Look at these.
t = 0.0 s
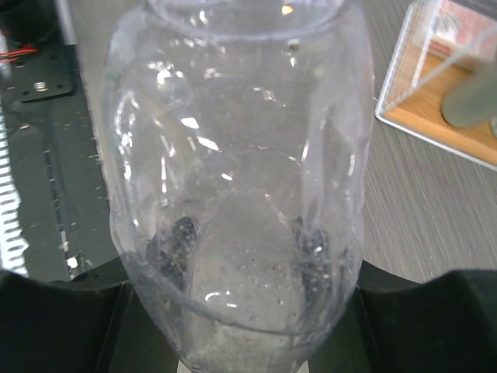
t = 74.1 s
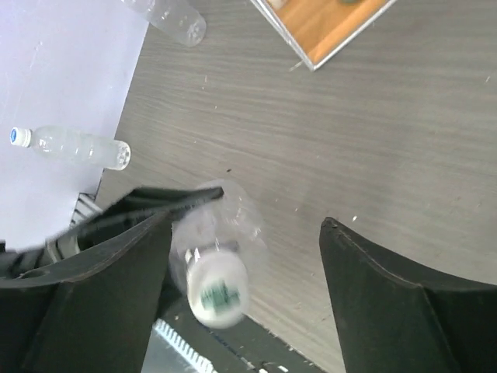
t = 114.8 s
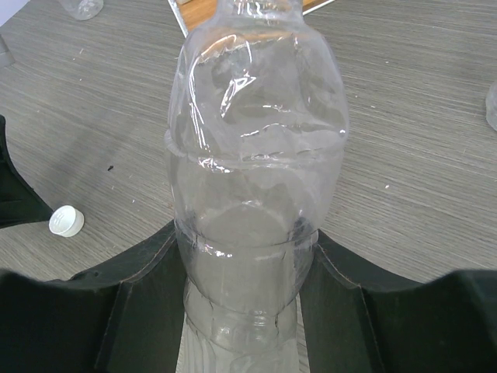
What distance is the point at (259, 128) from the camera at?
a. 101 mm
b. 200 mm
a

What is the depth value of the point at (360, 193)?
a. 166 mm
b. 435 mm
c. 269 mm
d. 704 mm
c

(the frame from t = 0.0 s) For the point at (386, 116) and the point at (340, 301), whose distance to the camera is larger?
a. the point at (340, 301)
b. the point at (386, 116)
b

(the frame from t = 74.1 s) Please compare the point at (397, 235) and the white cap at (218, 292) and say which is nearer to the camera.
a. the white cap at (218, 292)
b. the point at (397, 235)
a

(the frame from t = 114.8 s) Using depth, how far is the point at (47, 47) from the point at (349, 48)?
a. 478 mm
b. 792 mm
a

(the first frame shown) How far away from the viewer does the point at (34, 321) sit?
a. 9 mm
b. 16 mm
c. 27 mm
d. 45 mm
d

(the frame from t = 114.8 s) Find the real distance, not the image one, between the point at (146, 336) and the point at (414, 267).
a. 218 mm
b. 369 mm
a

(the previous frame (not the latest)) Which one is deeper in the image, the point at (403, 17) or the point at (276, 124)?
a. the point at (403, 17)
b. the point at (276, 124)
b

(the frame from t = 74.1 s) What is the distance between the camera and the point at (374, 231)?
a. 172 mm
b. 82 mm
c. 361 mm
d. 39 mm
c

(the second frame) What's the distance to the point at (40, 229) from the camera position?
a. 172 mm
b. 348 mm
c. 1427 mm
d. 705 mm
d

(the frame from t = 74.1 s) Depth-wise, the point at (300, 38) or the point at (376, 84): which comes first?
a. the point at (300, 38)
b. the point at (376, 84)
b

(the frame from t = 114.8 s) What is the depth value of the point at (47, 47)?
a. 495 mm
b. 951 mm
a

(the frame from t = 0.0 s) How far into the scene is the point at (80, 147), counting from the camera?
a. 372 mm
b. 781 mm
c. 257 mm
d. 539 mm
a

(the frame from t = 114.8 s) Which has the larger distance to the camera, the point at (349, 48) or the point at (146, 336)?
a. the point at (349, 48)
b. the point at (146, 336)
a

